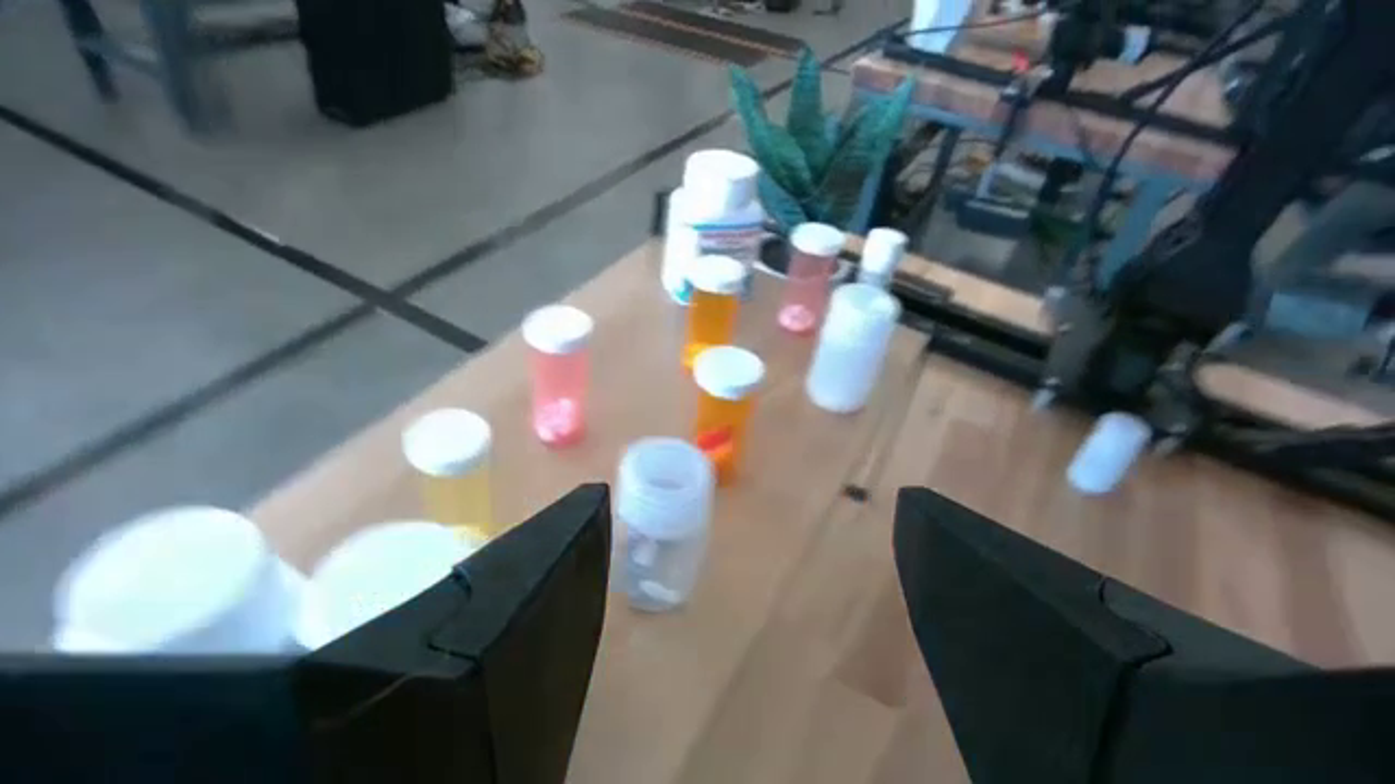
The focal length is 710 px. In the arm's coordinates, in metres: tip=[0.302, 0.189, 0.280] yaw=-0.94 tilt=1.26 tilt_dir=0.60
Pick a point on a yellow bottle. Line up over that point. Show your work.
Yellow bottle: pixel (447, 438)
Spot straight below the gripper: below the picture
Offset right in the picture ~ -0.089 m
Offset up in the picture ~ 0.105 m
Picture right, in the arm's axes = (cos(yaw), sin(yaw)) = (cos(-0.94), sin(-0.94)) = (0.590, -0.808)
Picture up, in the arm's axes = (-sin(yaw), cos(yaw)) = (0.808, 0.590)
Move = offset right * picture right + offset up * picture up = -0.089 * (0.590, -0.808) + 0.105 * (0.808, 0.590) = (0.032, 0.134) m
Target = tip + move = (0.302, 0.189) + (0.032, 0.134) = (0.334, 0.323) m
Length of the move = sqrt(0.032**2 + 0.134**2) = 0.138 m
Already lined up (within 0.02 m)? 0.138 >= 0.02, so no
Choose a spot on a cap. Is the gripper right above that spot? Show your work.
Cap: pixel (559, 325)
Spot straight below the gripper: below the picture
Offset right in the picture ~ -0.064 m
Offset up in the picture ~ 0.180 m
Picture right, in the arm's axes = (cos(yaw), sin(yaw)) = (cos(-0.94), sin(-0.94)) = (0.590, -0.808)
Picture up, in the arm's axes = (-sin(yaw), cos(yaw)) = (0.808, 0.590)
Move = offset right * picture right + offset up * picture up = -0.064 * (0.590, -0.808) + 0.180 * (0.808, 0.590) = (0.108, 0.158) m
Target = tip + move = (0.302, 0.189) + (0.108, 0.158) = (0.410, 0.347) m
Length of the move = sqrt(0.108**2 + 0.158**2) = 0.191 m
Lined up (within 0.02 m)? 0.191 >= 0.02, so no
